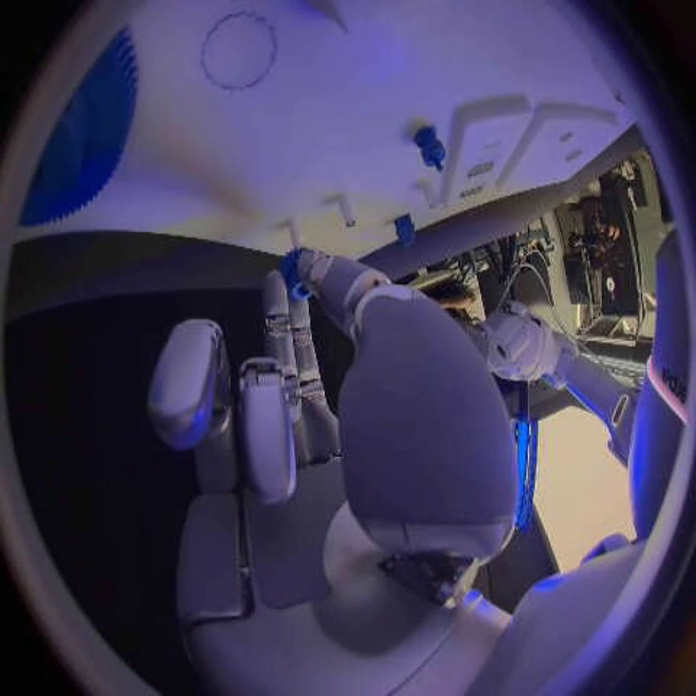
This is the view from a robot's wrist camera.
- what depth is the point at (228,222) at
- 10.3 centimetres
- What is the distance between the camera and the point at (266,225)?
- 12.5 centimetres
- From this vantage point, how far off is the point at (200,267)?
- 14.3 centimetres
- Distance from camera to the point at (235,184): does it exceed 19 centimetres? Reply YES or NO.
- NO
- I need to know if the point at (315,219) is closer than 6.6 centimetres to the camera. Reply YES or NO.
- NO
